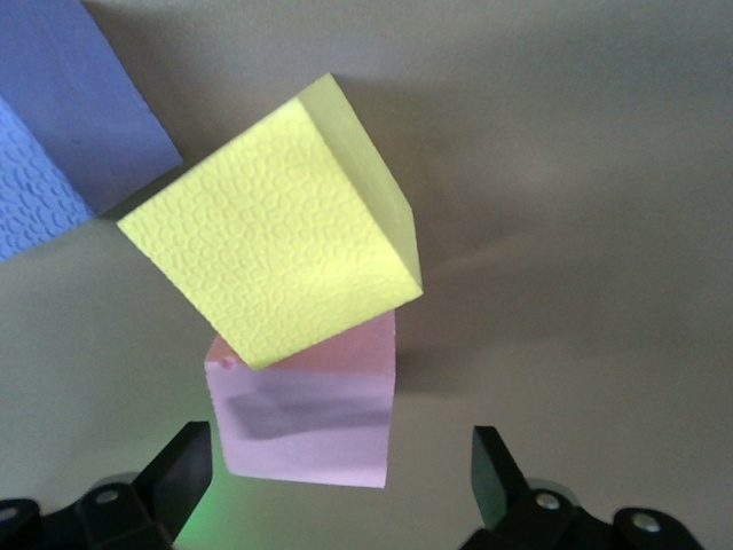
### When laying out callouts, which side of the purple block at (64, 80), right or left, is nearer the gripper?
right

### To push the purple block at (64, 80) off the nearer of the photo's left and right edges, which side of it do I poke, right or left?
right

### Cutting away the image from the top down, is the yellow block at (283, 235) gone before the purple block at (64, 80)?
no

